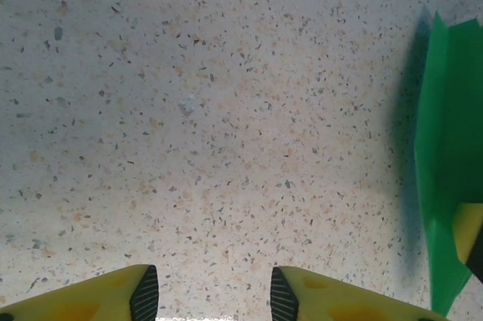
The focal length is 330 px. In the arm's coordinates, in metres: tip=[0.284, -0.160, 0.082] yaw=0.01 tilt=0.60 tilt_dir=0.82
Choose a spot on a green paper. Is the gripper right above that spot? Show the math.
Green paper: at (450, 121)
Spot straight below the gripper: (150, 223)
Error right in the picture ≈ 0.192 m
Error up in the picture ≈ 0.053 m
Picture right, in the arm's axes = (cos(yaw), sin(yaw)) = (cos(0.01), sin(0.01)) = (1.000, 0.010)
Picture up, in the arm's axes = (-sin(yaw), cos(yaw)) = (-0.010, 1.000)
Move = error right · picture right + error up · picture up = 0.192 · (1.000, 0.010) + 0.053 · (-0.010, 1.000) = (0.191, 0.055) m
Target = tip + move = (0.284, -0.160) + (0.191, 0.055) = (0.475, -0.105) m
Distance to move = √(0.191² + 0.055²) = 0.199 m
Lined up (within 0.02 m)? 0.199 ≥ 0.02, so no
